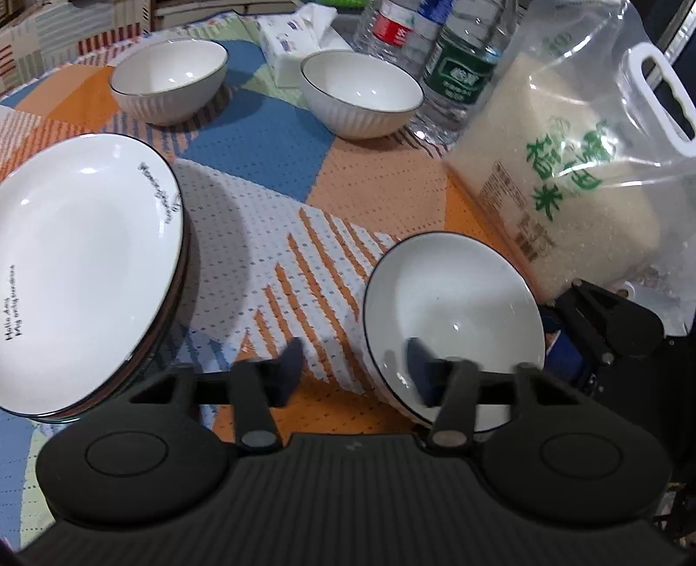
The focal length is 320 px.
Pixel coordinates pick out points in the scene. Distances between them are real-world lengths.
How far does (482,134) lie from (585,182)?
10.7 cm

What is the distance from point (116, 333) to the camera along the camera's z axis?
5.68 inches

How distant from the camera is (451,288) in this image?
0.200 m

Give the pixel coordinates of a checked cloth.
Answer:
(278, 144)

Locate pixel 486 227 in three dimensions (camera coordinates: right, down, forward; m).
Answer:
(0.125, -0.038, 0.282)

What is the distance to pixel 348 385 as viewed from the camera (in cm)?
19.2

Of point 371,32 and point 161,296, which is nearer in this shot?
point 161,296

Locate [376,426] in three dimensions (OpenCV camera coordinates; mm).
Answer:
(16, 97, 183)

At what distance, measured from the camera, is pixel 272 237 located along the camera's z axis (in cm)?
22.9

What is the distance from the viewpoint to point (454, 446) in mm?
58

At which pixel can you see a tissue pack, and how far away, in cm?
[296, 47], 28.8 cm

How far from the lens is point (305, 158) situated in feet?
0.902

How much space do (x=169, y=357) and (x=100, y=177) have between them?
0.470 ft

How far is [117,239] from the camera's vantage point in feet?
0.574

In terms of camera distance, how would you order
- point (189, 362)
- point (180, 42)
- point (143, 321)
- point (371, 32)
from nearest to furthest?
point (143, 321) → point (189, 362) → point (180, 42) → point (371, 32)

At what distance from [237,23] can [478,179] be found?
0.452 meters

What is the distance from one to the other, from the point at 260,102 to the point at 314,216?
16.1 centimetres

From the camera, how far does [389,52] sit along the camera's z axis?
34.1 cm

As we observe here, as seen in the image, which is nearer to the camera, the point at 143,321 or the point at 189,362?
the point at 143,321
